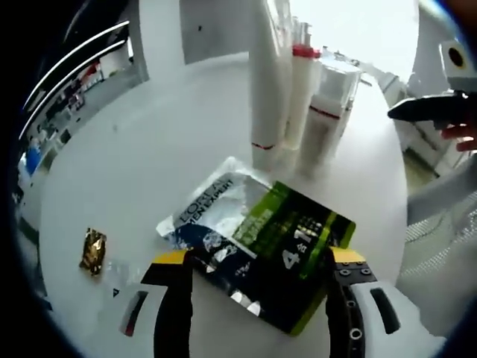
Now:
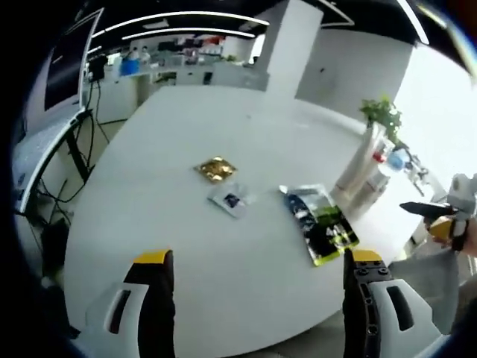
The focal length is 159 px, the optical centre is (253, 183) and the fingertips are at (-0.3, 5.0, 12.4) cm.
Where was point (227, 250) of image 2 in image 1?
out of view
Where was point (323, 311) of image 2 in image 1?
out of view
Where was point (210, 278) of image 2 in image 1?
out of view
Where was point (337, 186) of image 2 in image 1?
[259, 147]
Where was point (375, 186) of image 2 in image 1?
[335, 108]
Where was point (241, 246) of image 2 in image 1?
out of view
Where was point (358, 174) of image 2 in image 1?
[284, 104]
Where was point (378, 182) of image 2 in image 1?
[340, 93]
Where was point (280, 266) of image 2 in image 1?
out of view
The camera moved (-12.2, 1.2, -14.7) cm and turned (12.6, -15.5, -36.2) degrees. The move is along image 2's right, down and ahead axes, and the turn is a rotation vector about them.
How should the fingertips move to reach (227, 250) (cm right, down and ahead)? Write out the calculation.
In image 1: out of view, so can't triangulate
Estimated depth ≈ 19.1 cm
Right of the camera ≈ -3.3 cm
Down from the camera ≈ 8.6 cm
Offset = (right, down, depth) − fingertips = (-3.3, 8.6, 19.1) − (-0.3, 5.0, 12.4) = (-3.0, 3.6, 6.7) cm
If I closed now, would that point be between the fingertips? no
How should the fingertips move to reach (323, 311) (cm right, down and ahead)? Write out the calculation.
In image 1: out of view, so can't triangulate
Estimated depth ≈ 14.3 cm
Right of the camera ≈ 9.4 cm
Down from the camera ≈ 17.0 cm
Offset = (right, down, depth) − fingertips = (9.4, 17.0, 14.3) − (-0.3, 5.0, 12.4) = (9.7, 12.0, 1.9) cm
If I closed now, would that point be between the fingertips? no
